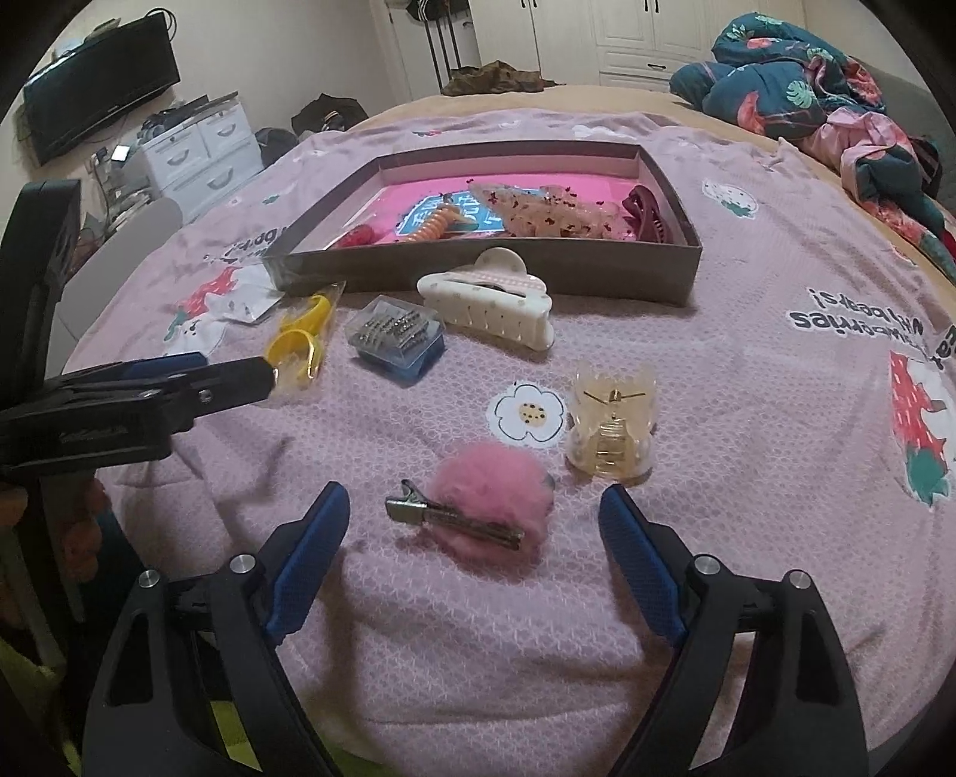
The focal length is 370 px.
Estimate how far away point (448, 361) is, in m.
0.182
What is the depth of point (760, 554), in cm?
9.1
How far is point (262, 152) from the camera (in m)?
1.214
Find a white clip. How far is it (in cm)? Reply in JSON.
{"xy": [493, 295], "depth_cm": 17.5}
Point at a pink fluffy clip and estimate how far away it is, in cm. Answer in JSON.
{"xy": [493, 481], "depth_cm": 10.7}
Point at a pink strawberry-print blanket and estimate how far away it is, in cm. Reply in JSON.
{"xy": [426, 664], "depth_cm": 9.3}
